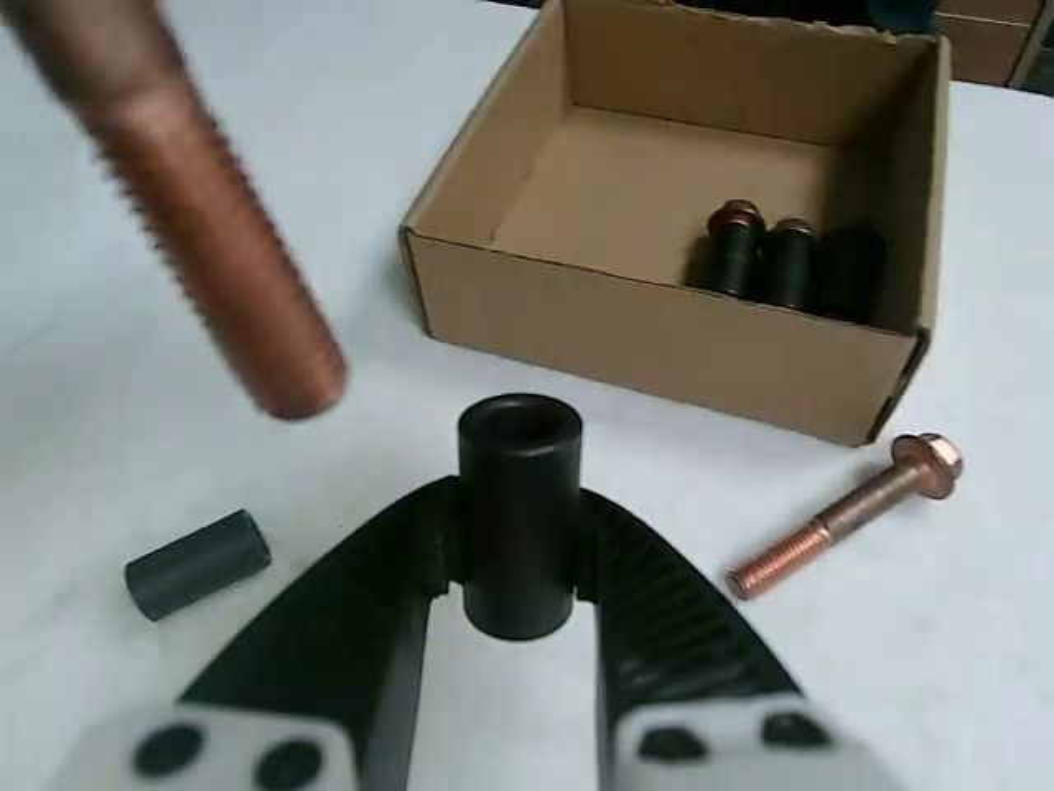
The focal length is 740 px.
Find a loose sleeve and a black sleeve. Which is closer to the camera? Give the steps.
Loose sleeve: pixel (196, 562), depth ≈ 20.0 cm
Black sleeve: pixel (517, 508), depth ≈ 11.6 cm
Depths: 11.6 < 20.0
Closer: black sleeve
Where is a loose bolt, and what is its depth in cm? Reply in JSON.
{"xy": [850, 508], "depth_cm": 20.9}
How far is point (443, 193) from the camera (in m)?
0.238
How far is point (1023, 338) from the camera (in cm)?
25.4
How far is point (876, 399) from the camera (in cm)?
21.1
